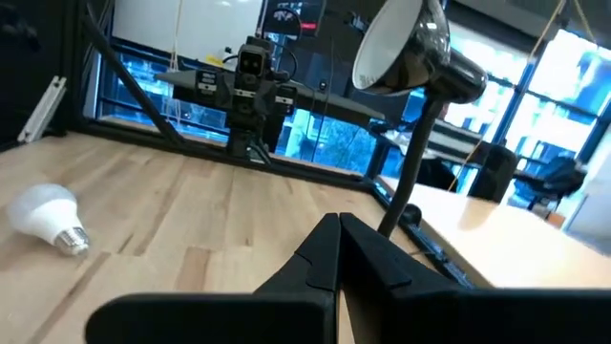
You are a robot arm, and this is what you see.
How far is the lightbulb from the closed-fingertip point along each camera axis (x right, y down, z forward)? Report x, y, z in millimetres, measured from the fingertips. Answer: [-298, 20, 215]
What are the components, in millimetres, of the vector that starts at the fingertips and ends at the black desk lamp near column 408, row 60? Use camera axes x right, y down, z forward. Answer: [92, -138, 216]
